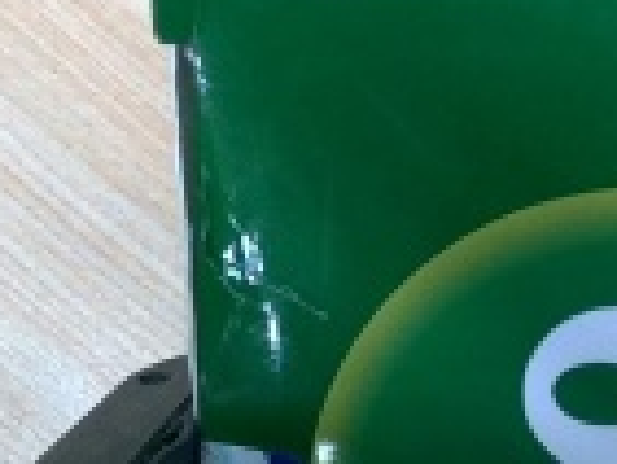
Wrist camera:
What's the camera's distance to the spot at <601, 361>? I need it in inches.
2.8 inches
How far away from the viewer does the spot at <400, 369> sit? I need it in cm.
7.7 centimeters
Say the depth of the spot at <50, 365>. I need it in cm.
16.9 centimeters
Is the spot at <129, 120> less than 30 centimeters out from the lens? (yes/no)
yes
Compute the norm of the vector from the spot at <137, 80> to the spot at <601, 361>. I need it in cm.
10.6 centimeters
